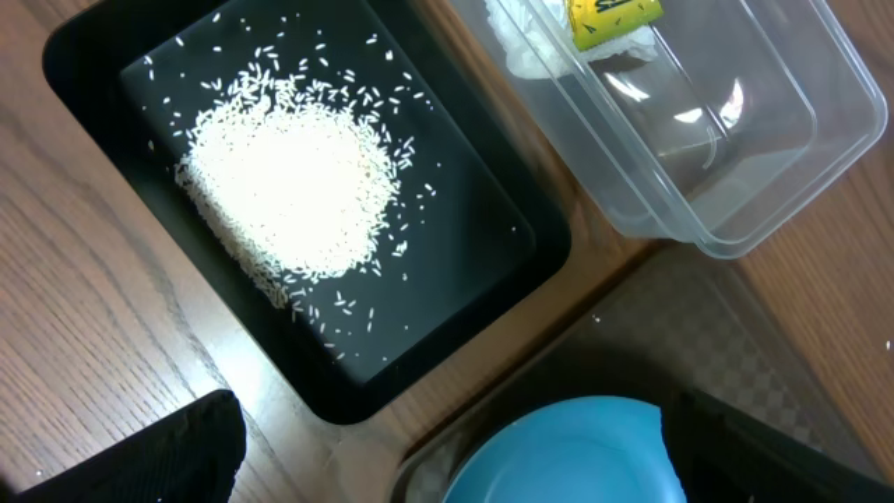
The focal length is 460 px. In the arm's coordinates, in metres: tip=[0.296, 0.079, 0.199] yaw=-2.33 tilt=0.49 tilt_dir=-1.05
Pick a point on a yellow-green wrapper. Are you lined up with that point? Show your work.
Yellow-green wrapper: pixel (604, 20)
Spot straight below the gripper: (400, 307)
Gap right in the picture ~ 0.121 m
Gap up in the picture ~ 0.181 m
Picture right, in the arm's axes = (cos(yaw), sin(yaw)) = (cos(-2.33), sin(-2.33)) = (-0.688, -0.725)
Picture up, in the arm's axes = (-sin(yaw), cos(yaw)) = (0.725, -0.688)
Move = gap right * picture right + gap up * picture up = 0.121 * (-0.688, -0.725) + 0.181 * (0.725, -0.688) = (0.048, -0.212) m
Goal = tip + move = (0.296, 0.079) + (0.048, -0.212) = (0.344, -0.133) m
Length of the move = sqrt(0.048**2 + (-0.212)**2) = 0.217 m
Lined up (within 0.02 m)? 0.217 >= 0.02, so no
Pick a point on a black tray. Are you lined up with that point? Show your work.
Black tray: pixel (492, 242)
Spot straight below the gripper: (400, 307)
Gap right in the picture ~ 0.062 m
Gap up in the picture ~ 0.044 m
Picture right, in the arm's axes = (cos(yaw), sin(yaw)) = (cos(-2.33), sin(-2.33)) = (-0.688, -0.725)
Picture up, in the arm's axes = (-sin(yaw), cos(yaw)) = (0.725, -0.688)
Move = gap right * picture right + gap up * picture up = 0.062 * (-0.688, -0.725) + 0.044 * (0.725, -0.688) = (-0.011, -0.075) m
Goal = tip + move = (0.296, 0.079) + (-0.011, -0.075) = (0.285, 0.004) m
Length of the move = sqrt((-0.011)**2 + (-0.075)**2) = 0.076 m
Lined up (within 0.02 m)? 0.076 >= 0.02, so no
